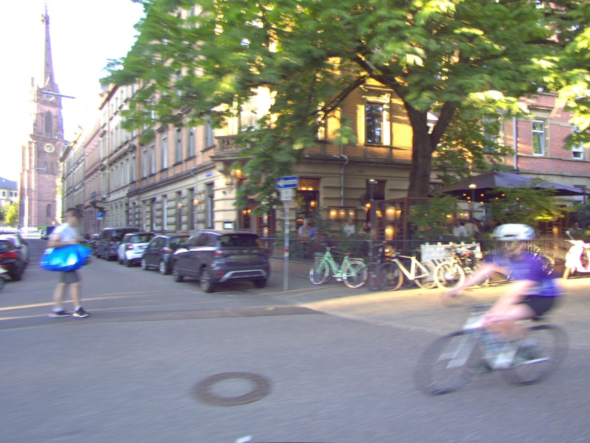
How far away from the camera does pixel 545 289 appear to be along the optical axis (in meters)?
3.50

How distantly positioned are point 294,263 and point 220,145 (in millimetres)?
6548

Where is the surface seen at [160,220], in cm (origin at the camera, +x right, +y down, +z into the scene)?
(-908, -8, 2442)

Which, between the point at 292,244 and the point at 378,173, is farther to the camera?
the point at 378,173

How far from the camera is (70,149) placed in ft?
210

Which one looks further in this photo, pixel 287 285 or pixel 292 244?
pixel 292 244

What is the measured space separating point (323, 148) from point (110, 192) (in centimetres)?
2905

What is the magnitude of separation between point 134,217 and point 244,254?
78.7 ft

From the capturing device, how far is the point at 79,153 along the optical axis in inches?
2176

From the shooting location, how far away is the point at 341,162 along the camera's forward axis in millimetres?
17038

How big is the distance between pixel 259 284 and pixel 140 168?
2215 centimetres

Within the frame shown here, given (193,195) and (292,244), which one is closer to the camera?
(292,244)

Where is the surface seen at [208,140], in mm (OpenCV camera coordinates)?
(-4416, -3993, 18562)

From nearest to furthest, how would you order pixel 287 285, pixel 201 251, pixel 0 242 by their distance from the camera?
pixel 201 251
pixel 287 285
pixel 0 242

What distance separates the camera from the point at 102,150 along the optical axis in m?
40.0

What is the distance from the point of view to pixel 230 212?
16.5 metres

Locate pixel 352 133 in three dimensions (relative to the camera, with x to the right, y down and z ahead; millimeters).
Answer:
(992, -1453, 6273)

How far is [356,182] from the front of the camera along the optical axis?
56.5 ft

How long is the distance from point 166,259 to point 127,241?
14.9 feet

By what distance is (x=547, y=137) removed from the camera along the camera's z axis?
2078 centimetres

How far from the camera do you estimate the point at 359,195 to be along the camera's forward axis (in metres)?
17.3

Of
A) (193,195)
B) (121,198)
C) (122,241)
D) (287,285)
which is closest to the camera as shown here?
(287,285)

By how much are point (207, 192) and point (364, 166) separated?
7.90 m
